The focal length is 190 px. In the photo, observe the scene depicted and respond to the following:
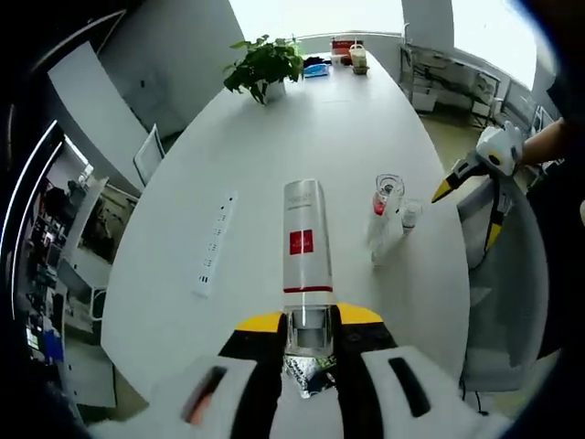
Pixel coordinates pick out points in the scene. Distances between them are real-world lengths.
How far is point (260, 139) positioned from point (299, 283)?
2.063 ft

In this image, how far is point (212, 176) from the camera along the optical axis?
593mm

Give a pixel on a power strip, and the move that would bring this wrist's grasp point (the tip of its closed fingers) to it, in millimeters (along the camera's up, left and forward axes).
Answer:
(213, 242), offset (-10, 207, 332)

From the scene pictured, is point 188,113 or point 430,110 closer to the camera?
point 430,110

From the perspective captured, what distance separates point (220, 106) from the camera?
37.62 inches

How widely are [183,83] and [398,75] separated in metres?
2.758

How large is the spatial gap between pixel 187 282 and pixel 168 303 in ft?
0.308

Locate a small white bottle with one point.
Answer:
[409, 216]

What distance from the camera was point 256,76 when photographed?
2.100 ft

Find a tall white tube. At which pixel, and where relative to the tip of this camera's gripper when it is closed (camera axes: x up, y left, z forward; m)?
(305, 242), offset (0.036, -0.009, -0.008)

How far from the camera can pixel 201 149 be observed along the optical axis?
72.2 cm

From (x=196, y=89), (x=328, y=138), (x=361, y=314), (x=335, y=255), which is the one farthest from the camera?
(x=196, y=89)

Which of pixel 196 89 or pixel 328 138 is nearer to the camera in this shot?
pixel 328 138

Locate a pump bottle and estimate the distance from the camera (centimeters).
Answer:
(388,214), 21.9 centimeters

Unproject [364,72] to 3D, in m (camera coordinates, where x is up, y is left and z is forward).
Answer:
(0.808, -0.378, 0.789)

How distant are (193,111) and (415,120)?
295.1 centimetres

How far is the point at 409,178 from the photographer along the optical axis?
41.3cm

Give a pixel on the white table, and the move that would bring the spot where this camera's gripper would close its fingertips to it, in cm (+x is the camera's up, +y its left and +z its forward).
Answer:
[274,146], offset (28.3, 6.6, 46.4)

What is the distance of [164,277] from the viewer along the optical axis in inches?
17.32

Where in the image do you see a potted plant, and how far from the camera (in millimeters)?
(265, 63), 592 millimeters

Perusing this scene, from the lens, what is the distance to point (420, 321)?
0.859 ft

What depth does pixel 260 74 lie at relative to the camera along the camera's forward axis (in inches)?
24.50

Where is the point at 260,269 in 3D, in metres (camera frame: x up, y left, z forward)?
(-0.106, 0.076, 0.394)
